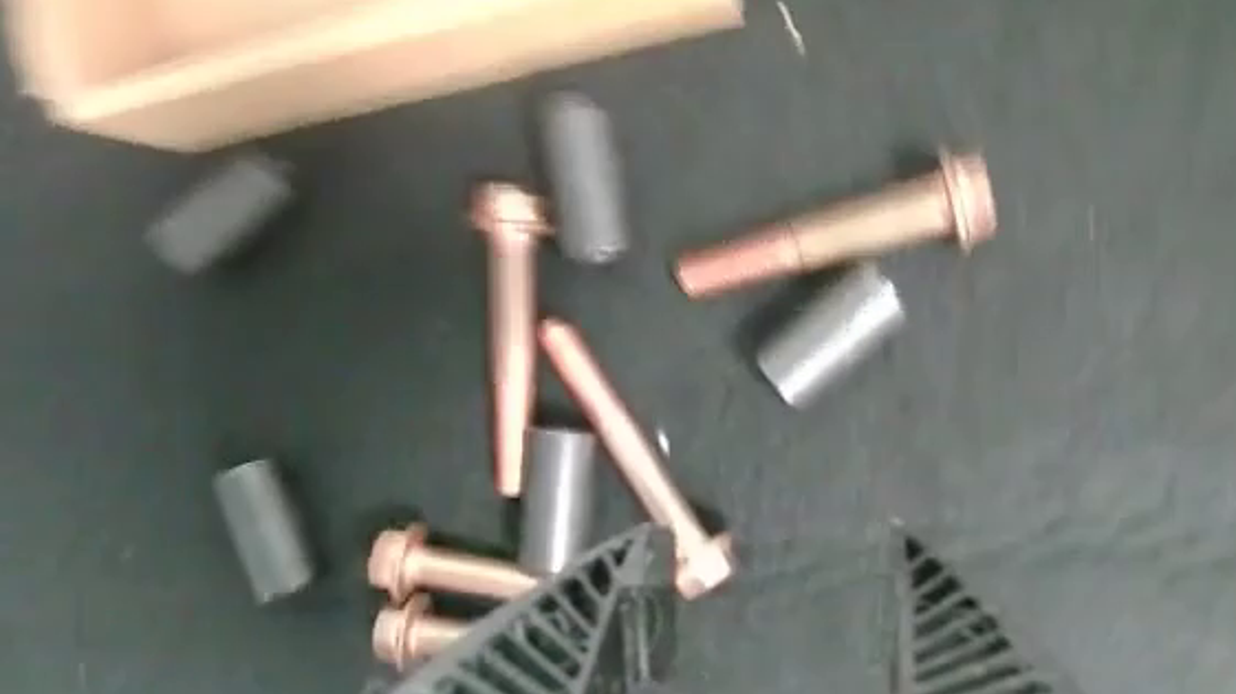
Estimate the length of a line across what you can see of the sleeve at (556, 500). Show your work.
True size ≈ 1.7 cm
Endpoints: (524, 497), (592, 505)
Apparent size = √((592 - 524)² + (505 - 497)²) = 68 px
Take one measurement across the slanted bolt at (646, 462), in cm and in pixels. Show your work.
True size ≈ 7.9 cm
Endpoints: (566, 322), (715, 584)
Apparent size = √((715 - 566)² + (584 - 322)²) = 301 px
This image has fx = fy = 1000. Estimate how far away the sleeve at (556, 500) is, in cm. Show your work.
Depth = focal length · true size / apparent size = 1000 · 1.7 / 68 = 25.0 cm
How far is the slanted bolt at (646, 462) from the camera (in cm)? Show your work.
Depth = focal length · true size / apparent size = 1000 · 7.9 / 301 = 26.2 cm
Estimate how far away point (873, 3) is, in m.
0.26
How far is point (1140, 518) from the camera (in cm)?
23.7
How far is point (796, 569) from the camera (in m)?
0.25
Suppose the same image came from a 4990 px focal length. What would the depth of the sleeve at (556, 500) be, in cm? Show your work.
Depth = focal length · true size / apparent size = 4990 · 1.7 / 68 = 124.8 cm
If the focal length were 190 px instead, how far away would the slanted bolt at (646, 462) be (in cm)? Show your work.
Depth = focal length · true size / apparent size = 190 · 7.9 / 301 = 5.0 cm
